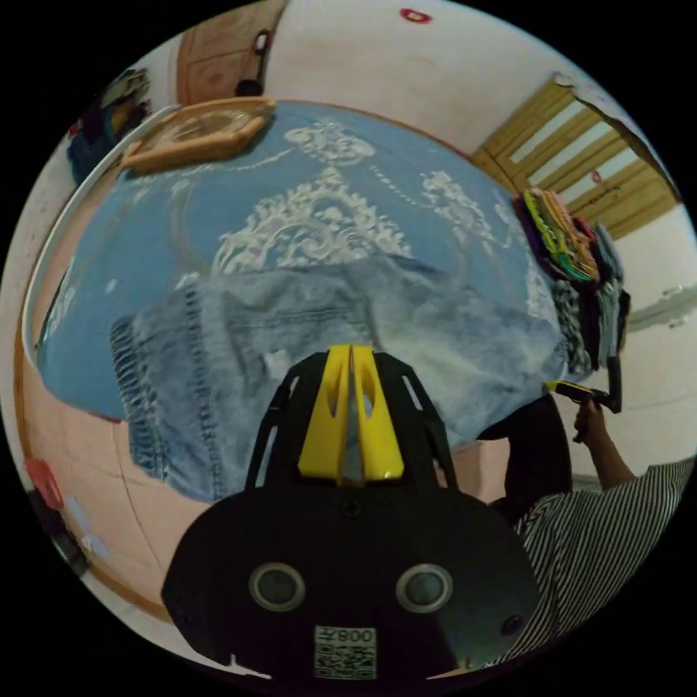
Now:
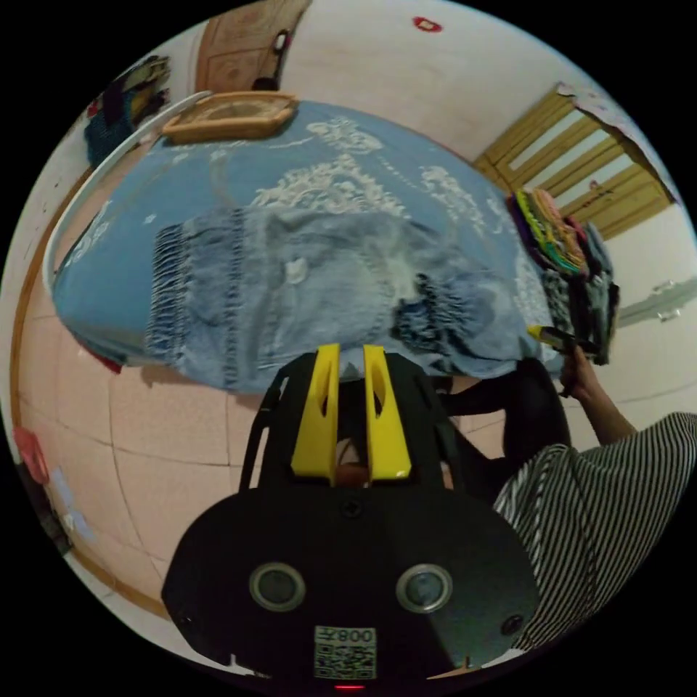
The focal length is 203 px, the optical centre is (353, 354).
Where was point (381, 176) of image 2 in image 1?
[374, 193]
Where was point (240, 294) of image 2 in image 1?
[213, 413]
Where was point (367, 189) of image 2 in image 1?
[356, 214]
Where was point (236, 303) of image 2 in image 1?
[211, 425]
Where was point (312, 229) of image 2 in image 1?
[289, 302]
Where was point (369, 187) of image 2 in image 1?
[359, 212]
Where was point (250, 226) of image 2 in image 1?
[207, 321]
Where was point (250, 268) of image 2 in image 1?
[217, 380]
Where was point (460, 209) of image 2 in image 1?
[467, 224]
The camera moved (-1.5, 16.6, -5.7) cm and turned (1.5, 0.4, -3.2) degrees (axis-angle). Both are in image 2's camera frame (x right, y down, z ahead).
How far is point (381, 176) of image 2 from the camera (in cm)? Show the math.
Match in image 1: (374, 193)
Lens distortion: too large to triangulate
Depth ≈ 50.0 cm
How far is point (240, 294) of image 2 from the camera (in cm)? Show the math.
Match in image 1: (213, 413)
Lens distortion: too large to triangulate
Depth ≈ 28.1 cm
